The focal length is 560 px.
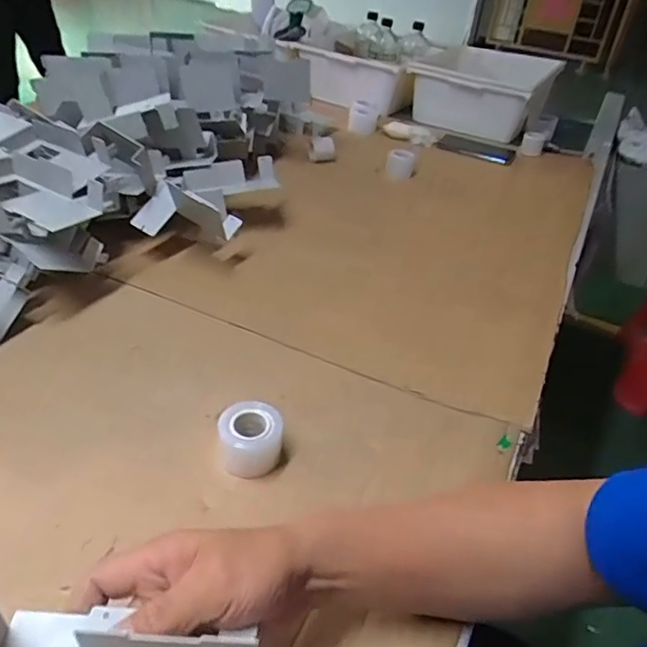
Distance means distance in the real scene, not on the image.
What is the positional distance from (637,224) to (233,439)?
1309 mm

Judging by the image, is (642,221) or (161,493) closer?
(161,493)

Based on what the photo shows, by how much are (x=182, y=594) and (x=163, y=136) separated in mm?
704

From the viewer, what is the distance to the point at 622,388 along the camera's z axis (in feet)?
5.409

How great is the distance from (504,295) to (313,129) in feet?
1.733

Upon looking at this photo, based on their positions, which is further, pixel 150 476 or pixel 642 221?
pixel 642 221

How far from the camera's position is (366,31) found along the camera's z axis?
151.4 cm

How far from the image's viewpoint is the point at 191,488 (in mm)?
495

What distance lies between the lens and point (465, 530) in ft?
1.274

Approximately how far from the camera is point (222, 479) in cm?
50.4

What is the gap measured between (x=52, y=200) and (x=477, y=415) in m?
0.538

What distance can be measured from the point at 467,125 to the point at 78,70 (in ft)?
2.623

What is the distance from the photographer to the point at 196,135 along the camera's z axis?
0.859 metres

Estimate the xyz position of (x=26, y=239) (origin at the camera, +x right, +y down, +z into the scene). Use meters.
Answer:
(-0.339, -0.096, 0.643)

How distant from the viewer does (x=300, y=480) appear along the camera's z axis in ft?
1.668

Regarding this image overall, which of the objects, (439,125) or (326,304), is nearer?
(326,304)

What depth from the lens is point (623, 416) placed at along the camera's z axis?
5.415ft

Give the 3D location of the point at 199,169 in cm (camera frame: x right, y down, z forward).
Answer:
(-18.7, -23.3, 85.2)

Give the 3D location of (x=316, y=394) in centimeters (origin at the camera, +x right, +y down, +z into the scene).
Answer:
(-0.8, 7.4, 59.3)

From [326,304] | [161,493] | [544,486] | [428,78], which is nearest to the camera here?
[544,486]

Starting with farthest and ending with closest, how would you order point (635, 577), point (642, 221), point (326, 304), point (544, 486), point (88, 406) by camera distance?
point (642, 221)
point (326, 304)
point (88, 406)
point (544, 486)
point (635, 577)

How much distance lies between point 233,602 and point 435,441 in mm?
303

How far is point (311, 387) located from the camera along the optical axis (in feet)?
1.966
